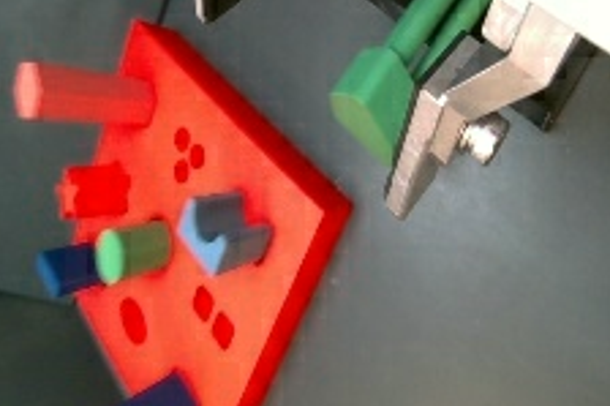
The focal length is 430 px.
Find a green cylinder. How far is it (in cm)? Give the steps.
Position in the image: (126, 252)
Endpoints: (95, 259), (170, 245)
Size in pixels = sqrt((170 - 95)^2 + (259 - 245)^2) = 76 px
Physical size: about 5.9 cm
Distance from the camera = focal length * physical size / size in pixels = 430 * 5.9 / 76 = 33.4 cm
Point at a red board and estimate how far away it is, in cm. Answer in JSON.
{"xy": [230, 333], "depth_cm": 35.1}
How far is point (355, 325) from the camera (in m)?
0.33
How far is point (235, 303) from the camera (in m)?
0.33
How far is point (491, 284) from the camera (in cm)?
27.3
